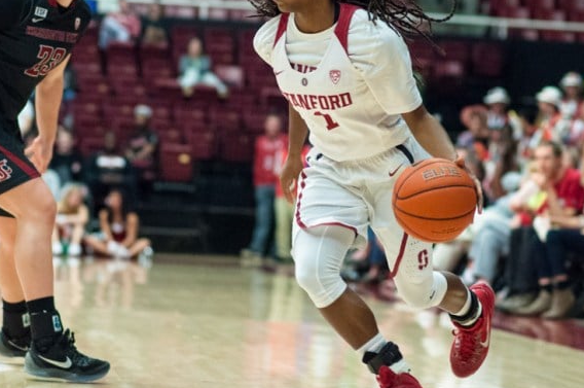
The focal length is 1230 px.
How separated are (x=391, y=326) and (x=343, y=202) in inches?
144

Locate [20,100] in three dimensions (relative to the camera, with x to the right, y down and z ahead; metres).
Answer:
(-1.14, -0.39, 5.19)

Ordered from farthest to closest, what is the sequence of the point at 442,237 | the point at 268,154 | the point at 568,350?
1. the point at 268,154
2. the point at 568,350
3. the point at 442,237

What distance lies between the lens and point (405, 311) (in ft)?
30.4

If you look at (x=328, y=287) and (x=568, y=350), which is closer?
(x=328, y=287)

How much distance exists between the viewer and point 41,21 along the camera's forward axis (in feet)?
16.4

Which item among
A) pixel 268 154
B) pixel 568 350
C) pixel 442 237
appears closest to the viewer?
pixel 442 237

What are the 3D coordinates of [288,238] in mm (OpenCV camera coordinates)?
(-44, 542, 15119)

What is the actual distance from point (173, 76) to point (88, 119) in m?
1.52

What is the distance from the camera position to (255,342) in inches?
266

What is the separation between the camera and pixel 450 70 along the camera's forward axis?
1777 cm

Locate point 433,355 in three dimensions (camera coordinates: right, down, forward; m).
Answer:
(0.75, 0.85, 6.51)

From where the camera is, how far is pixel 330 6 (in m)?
4.44

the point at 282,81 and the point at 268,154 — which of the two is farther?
the point at 268,154

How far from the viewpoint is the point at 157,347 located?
20.5 feet

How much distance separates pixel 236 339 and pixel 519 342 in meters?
1.76

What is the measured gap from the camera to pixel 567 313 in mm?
9137

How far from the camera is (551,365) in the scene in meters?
6.34

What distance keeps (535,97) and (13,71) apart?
13.5 m

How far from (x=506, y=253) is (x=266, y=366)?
4.43 meters

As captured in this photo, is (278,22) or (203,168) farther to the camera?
(203,168)

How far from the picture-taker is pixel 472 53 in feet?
59.3

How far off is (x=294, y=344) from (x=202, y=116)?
10122 millimetres
